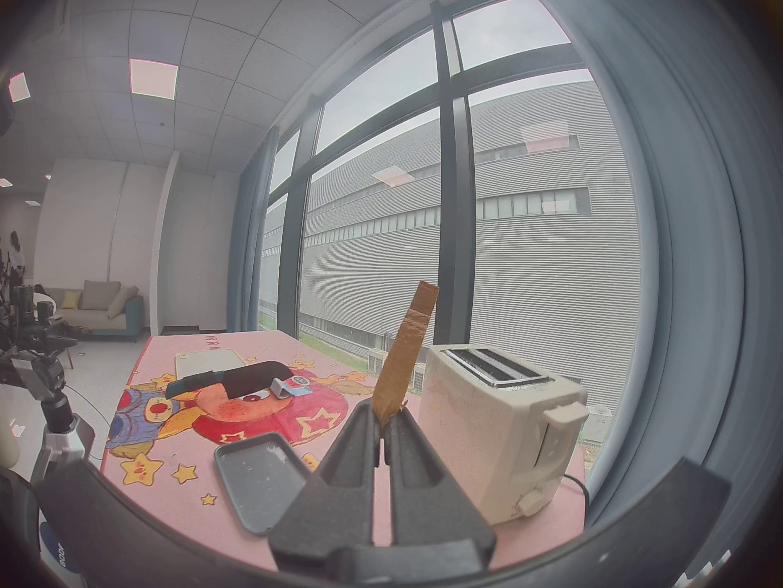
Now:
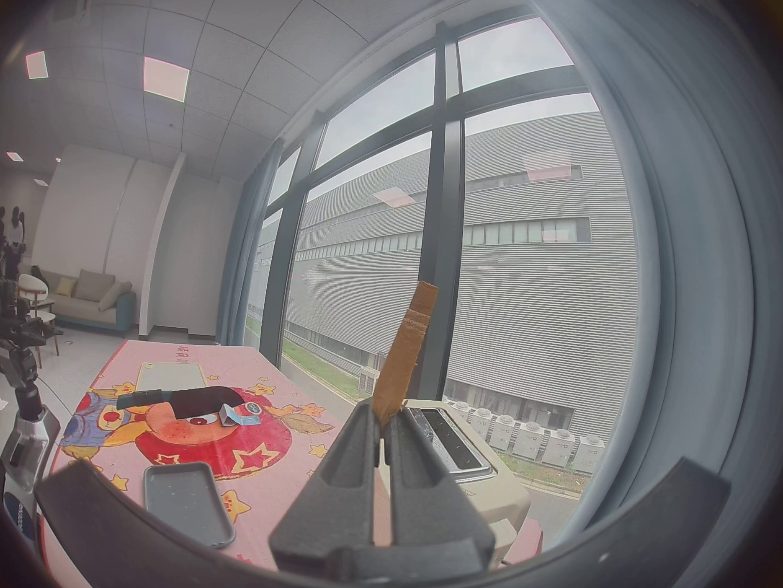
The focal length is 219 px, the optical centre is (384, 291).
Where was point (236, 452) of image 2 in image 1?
[300, 419]
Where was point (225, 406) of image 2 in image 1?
[276, 380]
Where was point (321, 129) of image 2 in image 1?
[318, 113]
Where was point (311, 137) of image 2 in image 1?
[308, 121]
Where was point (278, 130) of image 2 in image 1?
[273, 117]
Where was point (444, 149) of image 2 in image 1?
[454, 129]
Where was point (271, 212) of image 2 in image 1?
[274, 199]
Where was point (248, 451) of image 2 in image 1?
[311, 417]
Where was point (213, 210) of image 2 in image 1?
[212, 205]
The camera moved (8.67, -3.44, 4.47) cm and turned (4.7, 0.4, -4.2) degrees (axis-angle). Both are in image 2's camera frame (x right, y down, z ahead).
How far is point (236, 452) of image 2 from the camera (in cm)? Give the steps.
In image 1: (300, 419)
Lens distortion: too large to triangulate
Estimated depth ≈ 28.5 cm
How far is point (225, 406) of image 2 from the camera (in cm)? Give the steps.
In image 1: (276, 380)
Lens distortion: too large to triangulate
Estimated depth ≈ 37.7 cm
